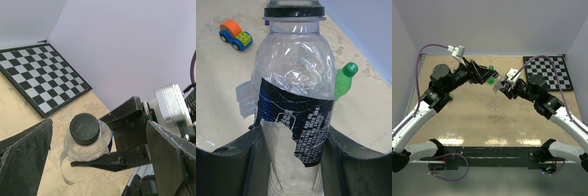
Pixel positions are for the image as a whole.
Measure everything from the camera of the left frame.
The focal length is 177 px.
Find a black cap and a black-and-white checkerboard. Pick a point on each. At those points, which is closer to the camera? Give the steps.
Black cap: at (84, 128), depth ≈ 17.3 cm
Black-and-white checkerboard: at (38, 77), depth ≈ 68.6 cm
Comparison: 17.3 < 68.6
Answer: black cap
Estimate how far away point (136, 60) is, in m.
0.748
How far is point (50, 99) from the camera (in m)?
0.650
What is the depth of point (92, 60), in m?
0.840
